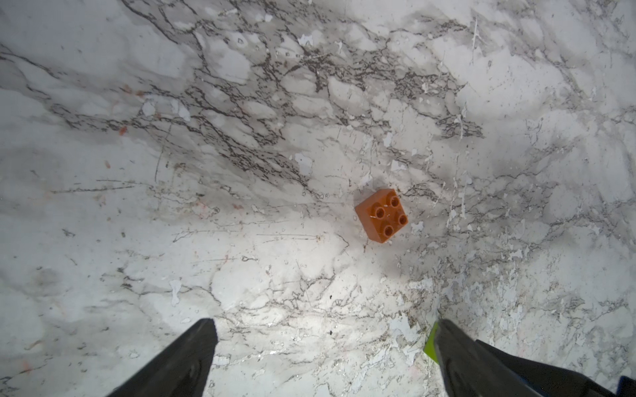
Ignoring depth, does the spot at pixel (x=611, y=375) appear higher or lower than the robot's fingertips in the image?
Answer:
lower
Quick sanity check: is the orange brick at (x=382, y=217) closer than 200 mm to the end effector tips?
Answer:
yes
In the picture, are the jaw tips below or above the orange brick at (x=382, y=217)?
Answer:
below
